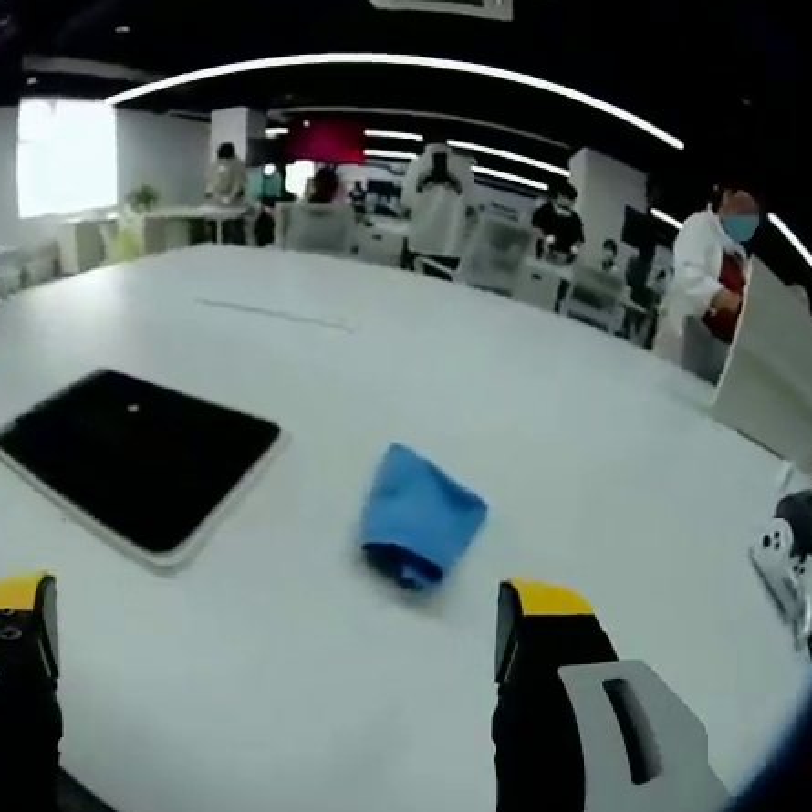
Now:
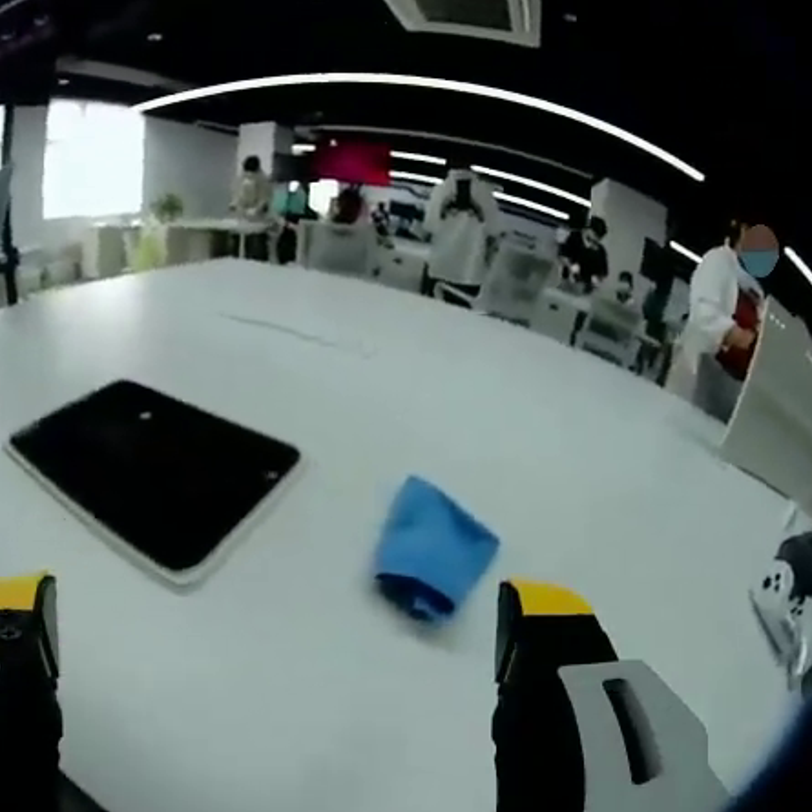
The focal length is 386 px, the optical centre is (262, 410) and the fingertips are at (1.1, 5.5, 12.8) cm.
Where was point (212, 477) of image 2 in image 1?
[195, 459]
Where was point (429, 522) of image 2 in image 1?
[416, 491]
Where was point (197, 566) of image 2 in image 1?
[181, 546]
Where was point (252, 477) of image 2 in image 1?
[234, 456]
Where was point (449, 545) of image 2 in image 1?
[437, 513]
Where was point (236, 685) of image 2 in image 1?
[226, 665]
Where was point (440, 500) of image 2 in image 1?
[427, 469]
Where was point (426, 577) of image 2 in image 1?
[413, 546]
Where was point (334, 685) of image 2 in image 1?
[325, 660]
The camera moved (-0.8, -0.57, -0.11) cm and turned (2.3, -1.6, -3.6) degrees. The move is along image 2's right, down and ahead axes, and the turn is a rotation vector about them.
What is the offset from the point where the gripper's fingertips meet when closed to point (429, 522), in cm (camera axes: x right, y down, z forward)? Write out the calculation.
Match in image 1: (416, 491)
Lens distortion: too large to triangulate
Estimated depth ≈ 23.5 cm
Right of the camera ≈ 11.3 cm
Down from the camera ≈ 7.6 cm
From the fingertips = (right, down, depth) - fingertips = (11.3, 7.6, 23.5) - (1.1, 5.5, 12.8) = (10.2, 2.1, 10.7) cm
Is that point where the fingertips would close? no
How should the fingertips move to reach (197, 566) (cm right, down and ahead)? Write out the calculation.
Match in image 1: (181, 546)
Lens distortion: small
Without the rotation = (181, 546) rotated by (-2.3, 1.6, 3.6) degrees = (182, 558)
Parallax in x = 182 - 197 = -15 px
Pixels from centre = 182 - 262 = -80 px
Depth = (focal length * move right - pixels from centre * move ahead) / parallax = (386 * (-0.8) - (-80) * (-0.11)) / (-15) = (-308.8 - 8.8) / (-15) = -317.6 / (-15) = 21.2 cm
Right of the camera ≈ -3.8 cm
Down from the camera ≈ 9.2 cm
From the fingertips = (right, down, depth) - fingertips = (-3.8, 9.2, 21.2) - (1.1, 5.5, 12.8) = (-4.9, 3.7, 8.4) cm
Is that point where the fingertips would close? no
